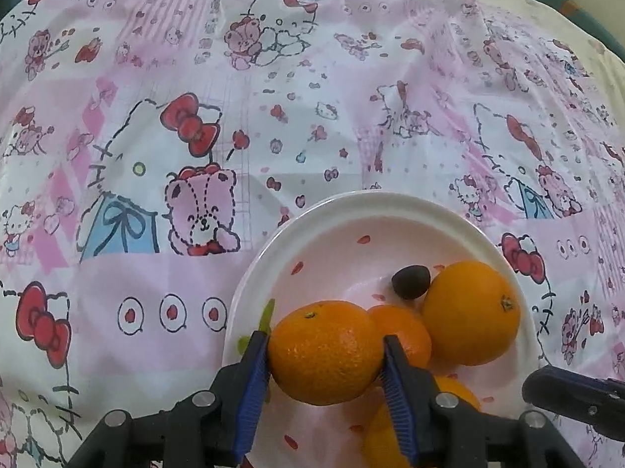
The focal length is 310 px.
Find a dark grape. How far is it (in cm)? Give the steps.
Location: (411, 280)
Edges: (394, 290), (430, 273)
Size in the image = sqrt((430 - 394)^2 + (290 - 273)^2) = 40 px
Actual size ≈ 2.4 cm
Depth = focal length * actual size / size in the image = 310 * 2.4 / 40 = 18.6 cm
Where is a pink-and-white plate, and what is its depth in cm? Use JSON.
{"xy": [345, 247], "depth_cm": 18.0}
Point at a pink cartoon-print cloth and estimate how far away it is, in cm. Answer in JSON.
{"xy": [165, 103], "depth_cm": 17.9}
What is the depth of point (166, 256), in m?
0.146
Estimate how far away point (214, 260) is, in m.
0.157
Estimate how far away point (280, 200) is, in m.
0.174
